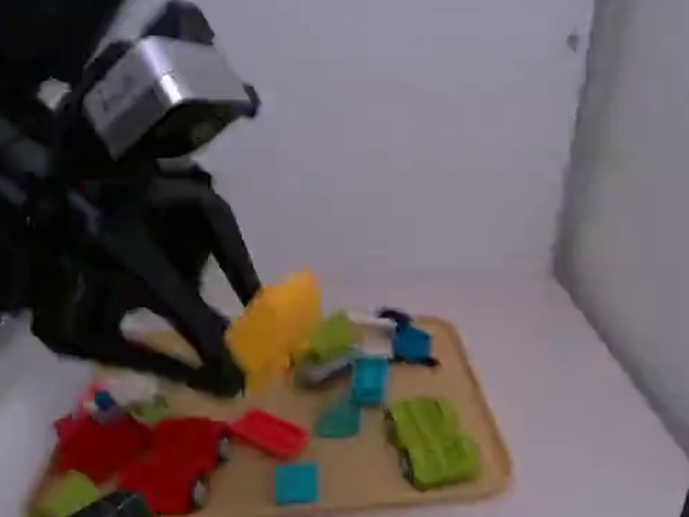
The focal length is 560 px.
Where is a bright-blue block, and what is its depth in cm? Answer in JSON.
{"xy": [293, 478], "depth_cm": 42.6}
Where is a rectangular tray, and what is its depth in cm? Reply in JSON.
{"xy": [360, 466], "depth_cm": 46.8}
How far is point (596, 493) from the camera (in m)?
0.460
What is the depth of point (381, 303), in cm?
71.3
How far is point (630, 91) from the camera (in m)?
0.620
